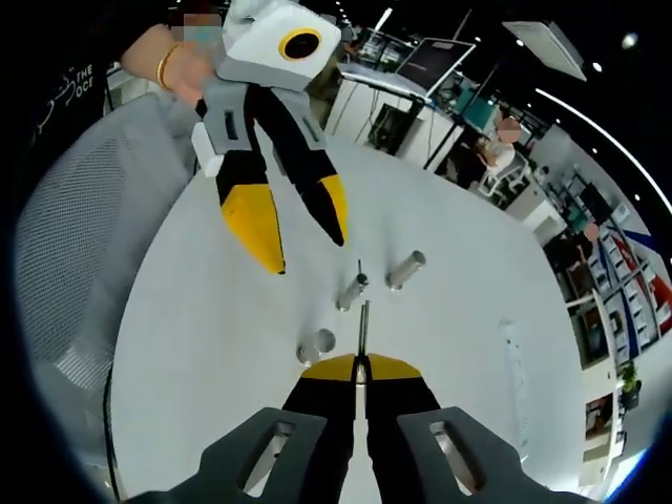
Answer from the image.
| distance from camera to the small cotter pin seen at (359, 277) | 8.1 inches. |
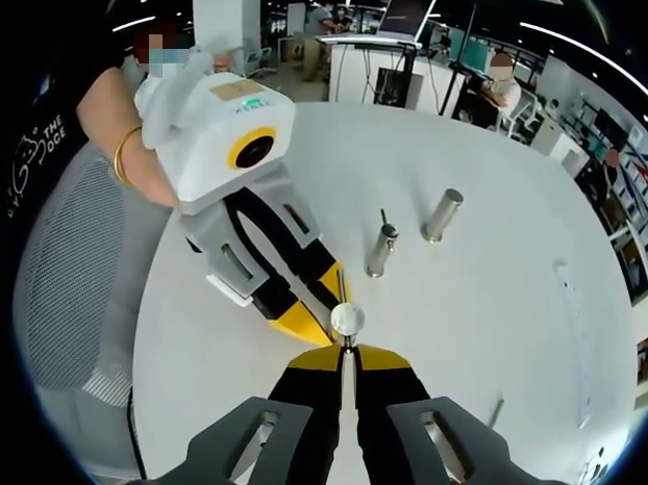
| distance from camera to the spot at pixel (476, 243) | 8.8 inches. |
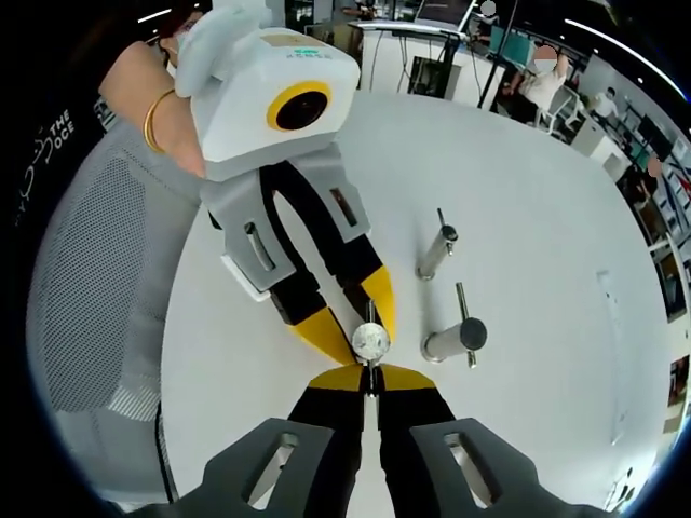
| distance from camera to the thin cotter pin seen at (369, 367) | 4.4 inches. |
